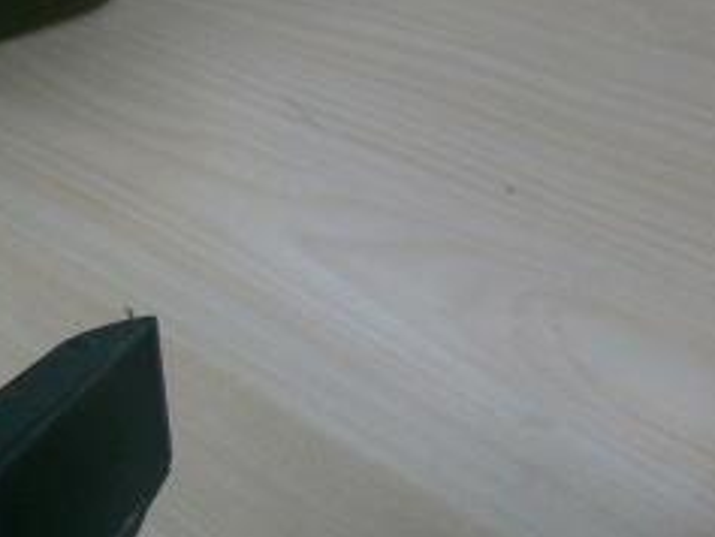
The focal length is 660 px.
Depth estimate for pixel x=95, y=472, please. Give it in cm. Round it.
7 centimetres

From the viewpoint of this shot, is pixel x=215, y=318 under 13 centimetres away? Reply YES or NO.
NO

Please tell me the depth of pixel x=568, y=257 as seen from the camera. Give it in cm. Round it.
21 centimetres

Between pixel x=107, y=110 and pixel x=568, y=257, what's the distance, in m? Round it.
0.19 metres

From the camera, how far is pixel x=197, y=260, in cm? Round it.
23 centimetres

